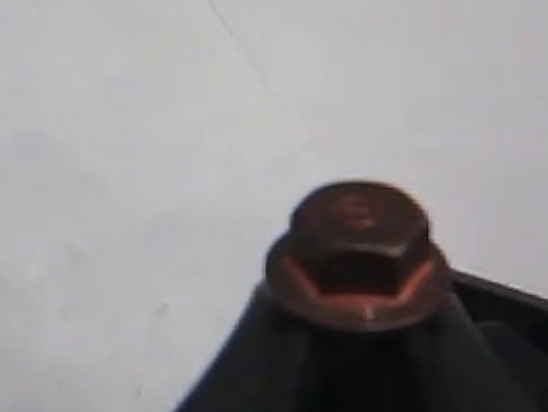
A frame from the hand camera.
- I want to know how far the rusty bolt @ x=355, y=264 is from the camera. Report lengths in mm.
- 103 millimeters.
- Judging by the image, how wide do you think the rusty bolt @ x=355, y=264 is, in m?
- 0.019 meters.
